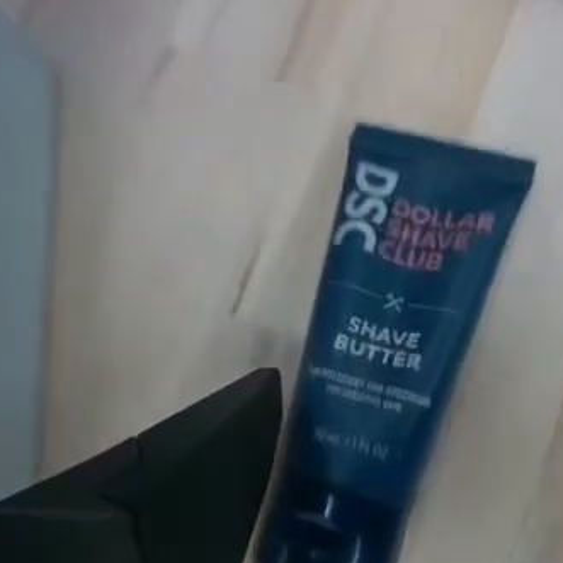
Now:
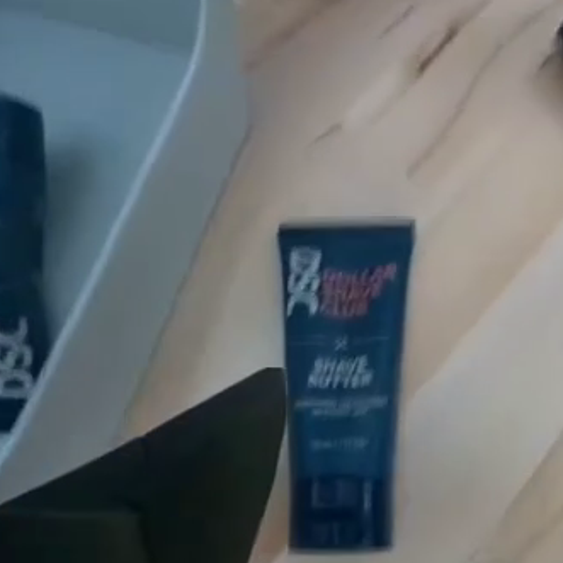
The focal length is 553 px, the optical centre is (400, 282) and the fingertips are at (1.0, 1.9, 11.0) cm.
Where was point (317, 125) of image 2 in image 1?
[144, 57]
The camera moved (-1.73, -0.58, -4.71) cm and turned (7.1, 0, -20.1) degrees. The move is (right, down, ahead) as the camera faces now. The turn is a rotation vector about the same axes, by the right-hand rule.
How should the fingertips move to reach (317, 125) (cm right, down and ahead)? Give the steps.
Match in image 1: (144, 57)
Lens distortion: small
With the camera's turn undone = (144, 57) rotated by (-7.1, 0, 20.1) degrees = (233, 63)
Parallax in x = 233 - 317 = -84 px
Pixels from centre = 233 - 400 = -167 px
Depth = (focal length * move right - pixels from centre * move ahead) / parallax = (553 * (-1.73) - (-167) * (-4.71)) / (-84) = (-956.69 - 786.57) / (-84) = -1743.26 / (-84) = 20.8 cm
Right of the camera = (x - centre x) * depth / focal length = (317 - 400) * 20.8 / 553 = -3.1 cm
Down from the camera = (y - centre y) * depth / focal length = (125 - 282) * 20.8 / 553 = -5.9 cm
Offset = (right, down, depth) - fingertips = (-3.1, -5.9, 20.8) - (1.0, 1.9, 11.0) = (-4.1, -7.8, 9.8) cm
Would closing now pinch that exact spot? no
